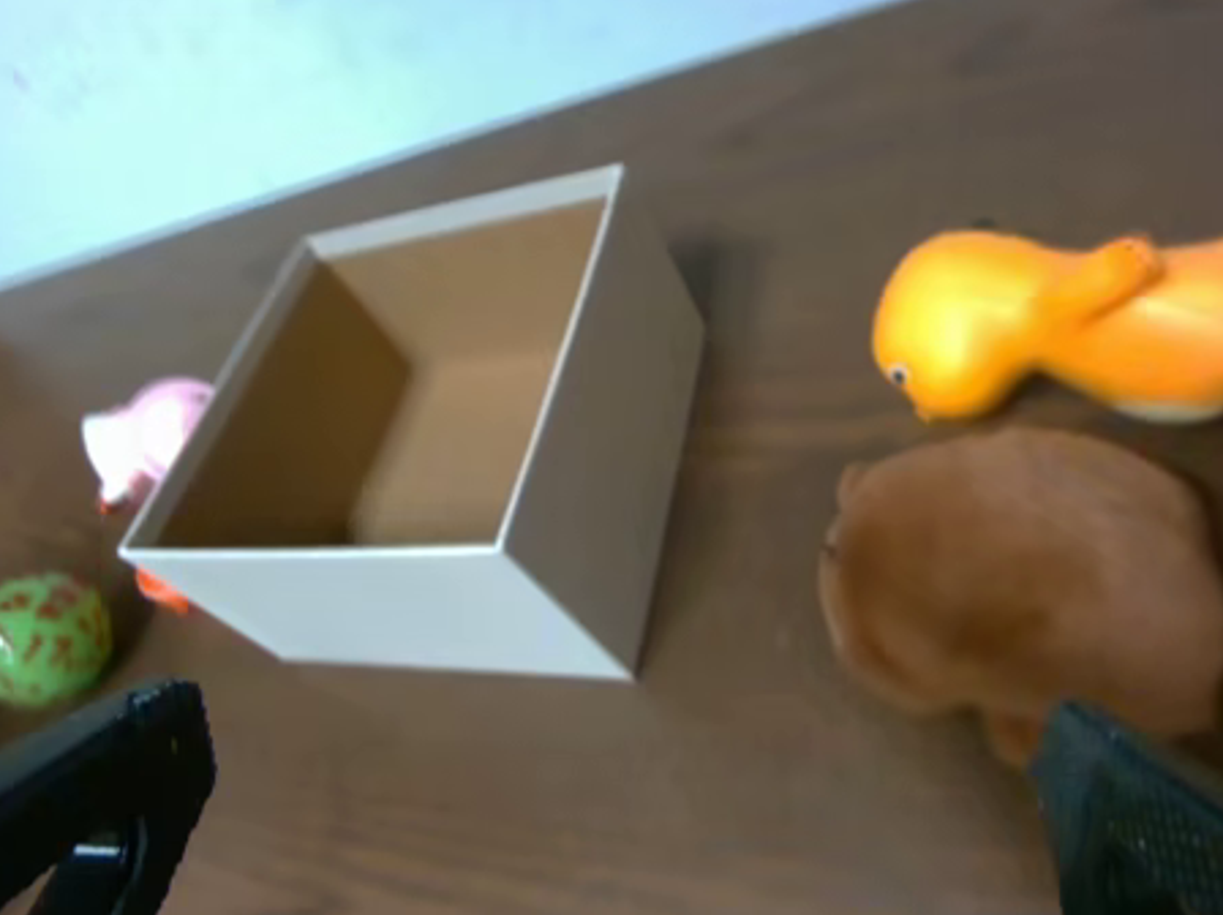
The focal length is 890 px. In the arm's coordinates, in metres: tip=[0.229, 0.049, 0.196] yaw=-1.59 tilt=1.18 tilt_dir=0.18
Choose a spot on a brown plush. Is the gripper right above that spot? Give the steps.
Brown plush: pixel (1020, 586)
Where the gripper would land: below the picture
Gap right in the picture ≈ 0.048 m
Gap up in the picture ≈ 0.079 m
Picture right, in the arm's axes = (cos(yaw), sin(yaw)) = (cos(-1.59), sin(-1.59)) = (-0.019, -1.000)
Picture up, in the arm's axes = (-sin(yaw), cos(yaw)) = (1.000, -0.019)
Move = gap right × picture right + gap up × picture up = 0.048 × (-0.019, -1.000) + 0.079 × (1.000, -0.019) = (0.078, -0.050) m
Goal = tip + move = (0.229, 0.049) + (0.078, -0.050) = (0.307, -0.001) m
Distance to move = √(0.078² + (-0.050)²) = 0.093 m
Lined up (within 0.02 m)? 0.093 ≥ 0.02, so no
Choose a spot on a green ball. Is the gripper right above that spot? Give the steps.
Green ball: pixel (39, 624)
Where the gripper would land: below the picture
Gap right in the picture ≈ -0.384 m
Gap up in the picture ≈ 0.172 m
Picture right, in the arm's axes = (cos(yaw), sin(yaw)) = (cos(-1.59), sin(-1.59)) = (-0.019, -1.000)
Picture up, in the arm's axes = (-sin(yaw), cos(yaw)) = (1.000, -0.019)
Move = gap right × picture right + gap up × picture up = -0.384 × (-0.019, -1.000) + 0.172 × (1.000, -0.019) = (0.179, 0.381) m
Goal = tip + move = (0.229, 0.049) + (0.179, 0.381) = (0.408, 0.430) m
Distance to move = √(0.179² + 0.381²) = 0.421 m
Lined up (within 0.02 m)? 0.421 ≥ 0.02, so no
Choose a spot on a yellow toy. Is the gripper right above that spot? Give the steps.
Yellow toy: pixel (1164, 328)
Where the gripper would land: below the picture
Gap right in the picture ≈ 0.113 m
Gap up in the picture ≈ 0.168 m
Picture right, in the arm's axes = (cos(yaw), sin(yaw)) = (cos(-1.59), sin(-1.59)) = (-0.019, -1.000)
Picture up, in the arm's axes = (-sin(yaw), cos(yaw)) = (1.000, -0.019)
Move = gap right × picture right + gap up × picture up = 0.113 × (-0.019, -1.000) + 0.168 × (1.000, -0.019) = (0.166, -0.116) m
Goal = tip + move = (0.229, 0.049) + (0.166, -0.116) = (0.395, -0.067) m
Distance to move = √(0.166² + (-0.116)²) = 0.203 m
Lined up (within 0.02 m)? 0.203 ≥ 0.02, so no
